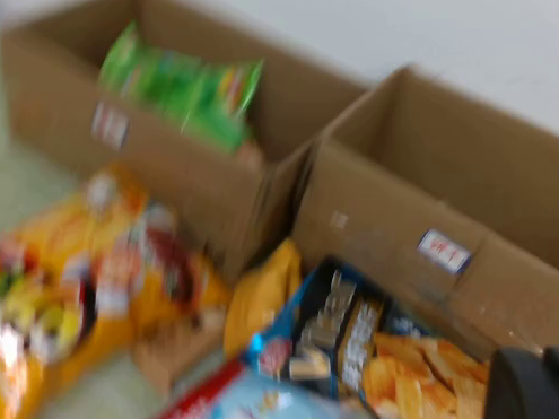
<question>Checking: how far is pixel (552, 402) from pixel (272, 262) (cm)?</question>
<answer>52.0 cm.</answer>
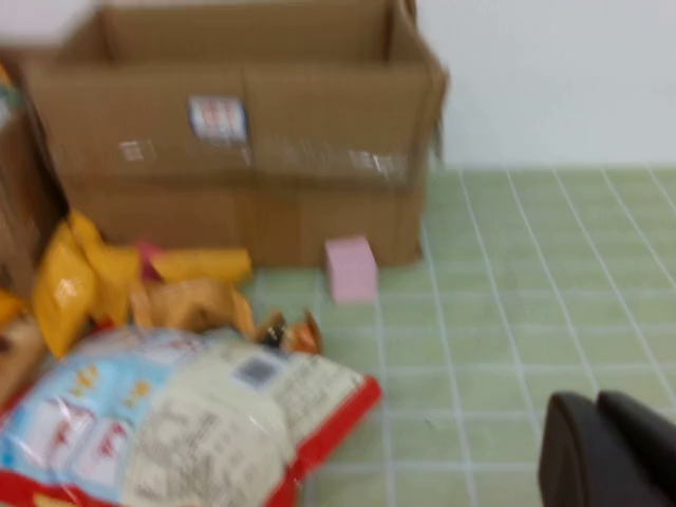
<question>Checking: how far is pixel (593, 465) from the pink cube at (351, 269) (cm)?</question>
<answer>42.4 cm.</answer>
